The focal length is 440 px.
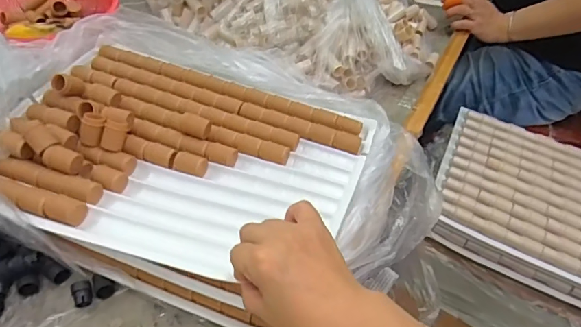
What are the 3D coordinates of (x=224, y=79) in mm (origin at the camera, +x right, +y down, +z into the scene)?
(-96, -121, 634)

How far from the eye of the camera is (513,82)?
3.125ft

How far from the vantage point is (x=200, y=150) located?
0.536 metres

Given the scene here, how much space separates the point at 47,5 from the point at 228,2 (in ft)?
1.122

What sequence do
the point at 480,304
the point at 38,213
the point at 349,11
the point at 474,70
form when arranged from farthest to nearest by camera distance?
the point at 474,70, the point at 480,304, the point at 349,11, the point at 38,213

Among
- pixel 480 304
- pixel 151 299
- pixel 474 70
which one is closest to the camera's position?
pixel 151 299

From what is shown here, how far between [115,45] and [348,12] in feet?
1.255

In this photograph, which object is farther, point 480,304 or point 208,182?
point 480,304

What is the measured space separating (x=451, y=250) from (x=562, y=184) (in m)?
0.234

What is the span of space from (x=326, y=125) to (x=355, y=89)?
0.518ft

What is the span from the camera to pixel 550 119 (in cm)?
101.7

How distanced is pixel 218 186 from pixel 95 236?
14.5cm

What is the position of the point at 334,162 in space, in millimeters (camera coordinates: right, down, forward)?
(56, -1, 562)

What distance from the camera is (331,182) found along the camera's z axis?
0.533m

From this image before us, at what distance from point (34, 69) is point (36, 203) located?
8.24 inches

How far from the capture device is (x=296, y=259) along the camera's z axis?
1.049ft

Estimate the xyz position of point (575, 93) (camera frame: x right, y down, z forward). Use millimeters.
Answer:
(632, -156, 978)

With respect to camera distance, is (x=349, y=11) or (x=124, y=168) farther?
(x=349, y=11)

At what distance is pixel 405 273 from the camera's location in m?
0.824

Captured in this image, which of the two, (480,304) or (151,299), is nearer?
(151,299)

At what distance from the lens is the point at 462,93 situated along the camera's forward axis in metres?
0.980

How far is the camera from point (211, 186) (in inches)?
20.52

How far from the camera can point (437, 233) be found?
79.2 cm
